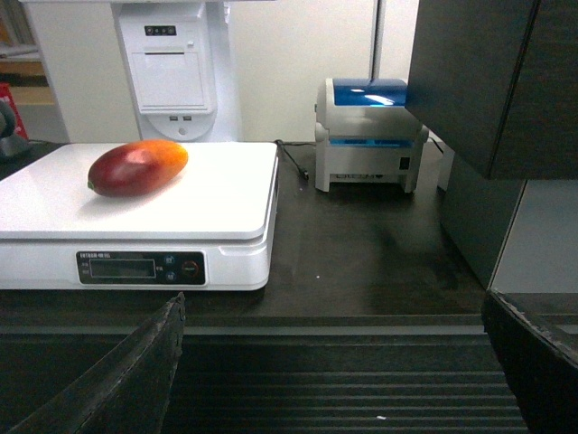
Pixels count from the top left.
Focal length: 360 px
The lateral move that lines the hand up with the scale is 251 mm to the left.
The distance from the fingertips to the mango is 358 mm.
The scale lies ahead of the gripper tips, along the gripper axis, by 223 mm.
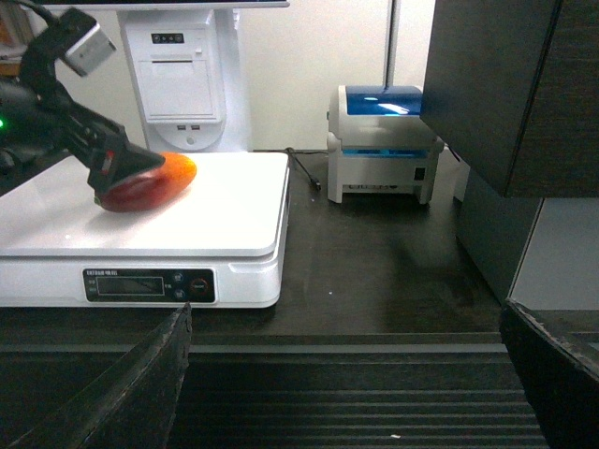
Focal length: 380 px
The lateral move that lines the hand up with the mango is 186 mm to the left.
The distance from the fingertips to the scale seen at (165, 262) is 307 mm.
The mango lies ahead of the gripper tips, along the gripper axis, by 294 mm.
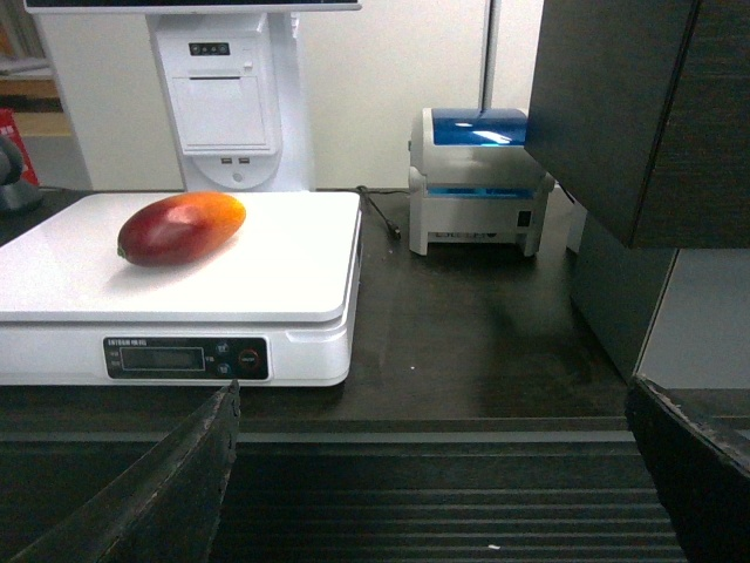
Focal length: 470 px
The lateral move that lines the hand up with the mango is 189 mm to the left.
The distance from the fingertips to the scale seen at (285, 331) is 285 mm.
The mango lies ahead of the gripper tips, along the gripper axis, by 295 mm.
